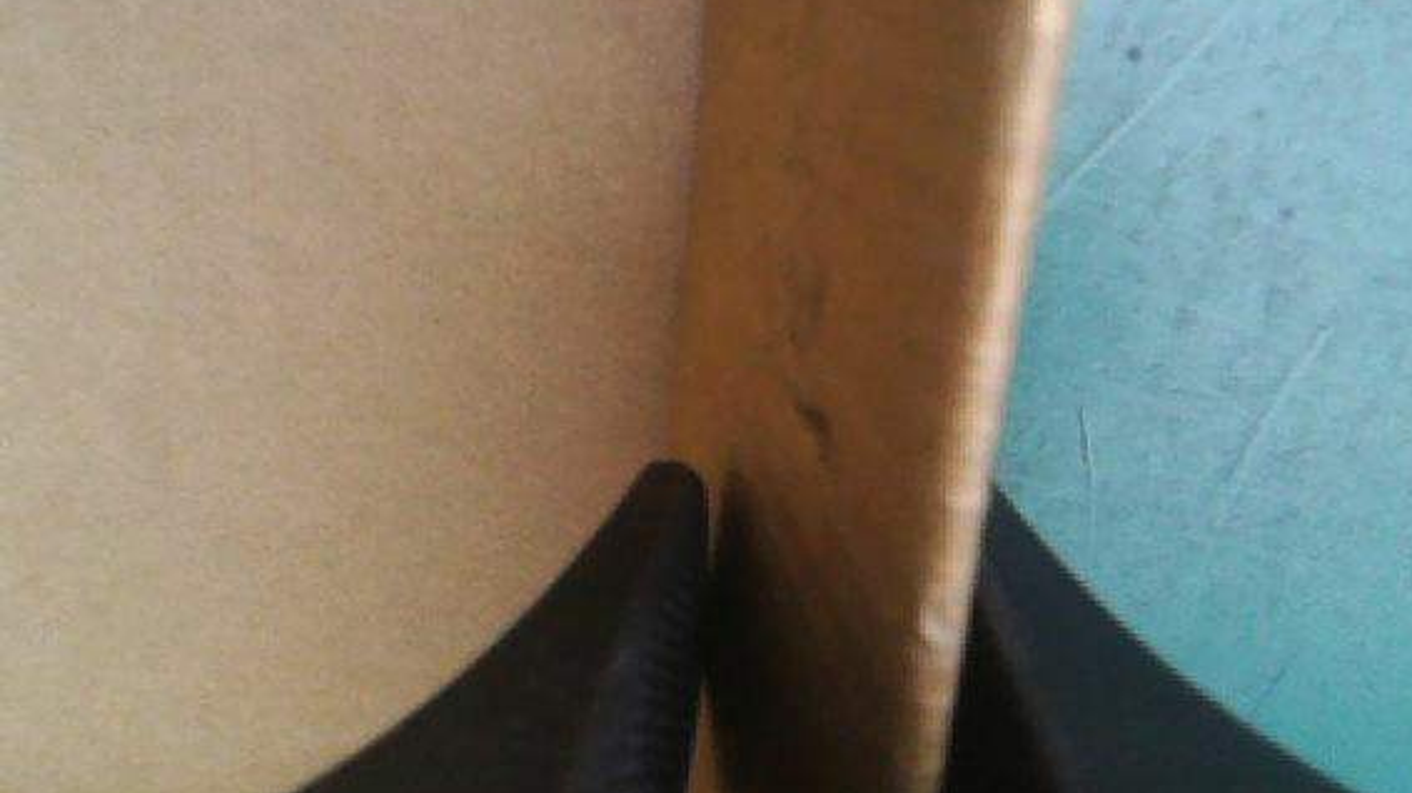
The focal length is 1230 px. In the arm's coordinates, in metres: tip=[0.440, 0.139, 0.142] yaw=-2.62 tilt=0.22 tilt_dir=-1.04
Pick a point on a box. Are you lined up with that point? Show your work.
Box: pixel (323, 190)
Spot straight below the gripper: (805, 399)
Offset right in the picture ≈ -0.068 m
Offset up in the picture ≈ 0.029 m
Picture right, in the arm's axes = (cos(yaw), sin(yaw)) = (cos(-2.62), sin(-2.62)) = (-0.867, -0.498)
Picture up, in the arm's axes = (-sin(yaw), cos(yaw)) = (0.498, -0.867)
Move = offset right × picture right + offset up × picture up = -0.068 × (-0.867, -0.498) + 0.029 × (0.498, -0.867) = (0.073, 0.009) m
Target = tip + move = (0.440, 0.139) + (0.073, 0.009) = (0.513, 0.148) m
Length of the move = √(0.073² + 0.009²) = 0.074 m
Lined up (within 0.02 m)? 0.074 ≥ 0.02, so no
